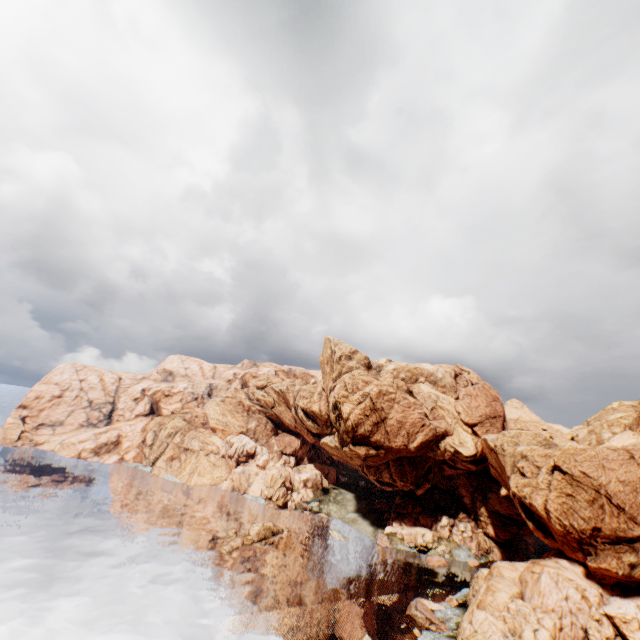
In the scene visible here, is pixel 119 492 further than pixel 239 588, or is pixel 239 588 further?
pixel 119 492

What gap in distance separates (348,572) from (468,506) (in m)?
38.3

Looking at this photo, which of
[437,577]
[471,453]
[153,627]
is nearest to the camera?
[153,627]

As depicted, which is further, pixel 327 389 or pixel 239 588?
pixel 327 389

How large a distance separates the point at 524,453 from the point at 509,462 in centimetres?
503

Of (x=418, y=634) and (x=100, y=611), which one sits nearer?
(x=100, y=611)

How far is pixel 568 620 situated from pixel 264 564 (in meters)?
41.2

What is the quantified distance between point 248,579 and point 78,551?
25.0 m

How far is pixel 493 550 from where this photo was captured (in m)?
72.9

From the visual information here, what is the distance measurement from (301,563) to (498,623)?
100ft

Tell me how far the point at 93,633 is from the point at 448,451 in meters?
62.5

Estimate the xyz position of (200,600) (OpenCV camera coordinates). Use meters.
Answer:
(-15.05, 35.34, 40.31)

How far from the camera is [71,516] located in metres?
57.2

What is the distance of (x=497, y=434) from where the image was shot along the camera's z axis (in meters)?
64.9

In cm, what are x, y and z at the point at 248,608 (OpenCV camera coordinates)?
(-902, 3640, 4038)

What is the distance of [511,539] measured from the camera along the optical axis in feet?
247

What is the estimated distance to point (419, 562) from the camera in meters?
63.3

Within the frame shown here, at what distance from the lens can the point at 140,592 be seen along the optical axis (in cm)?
3978

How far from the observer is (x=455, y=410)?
74750mm

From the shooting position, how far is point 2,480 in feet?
225

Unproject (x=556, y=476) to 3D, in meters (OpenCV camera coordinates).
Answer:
(33.00, 21.84, 44.66)

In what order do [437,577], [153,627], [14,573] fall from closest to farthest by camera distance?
[153,627] → [14,573] → [437,577]

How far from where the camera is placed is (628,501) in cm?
3875
